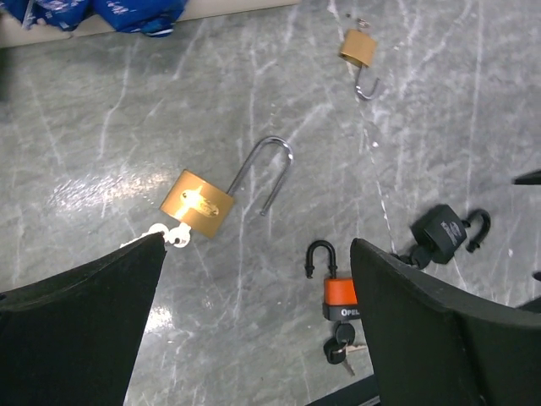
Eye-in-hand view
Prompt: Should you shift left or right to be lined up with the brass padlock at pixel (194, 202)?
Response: left

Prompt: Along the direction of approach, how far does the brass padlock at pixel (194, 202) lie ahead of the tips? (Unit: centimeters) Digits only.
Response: 11.8

